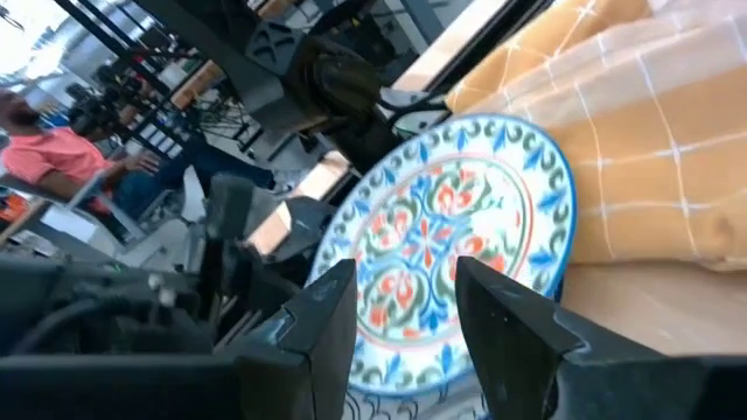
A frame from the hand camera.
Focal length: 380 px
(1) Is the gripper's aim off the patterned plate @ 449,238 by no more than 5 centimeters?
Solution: No
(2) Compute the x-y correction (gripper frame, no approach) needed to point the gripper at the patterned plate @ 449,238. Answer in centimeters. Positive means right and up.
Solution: 4.3, -5.4
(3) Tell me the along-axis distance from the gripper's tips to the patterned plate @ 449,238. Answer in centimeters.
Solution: 14.0
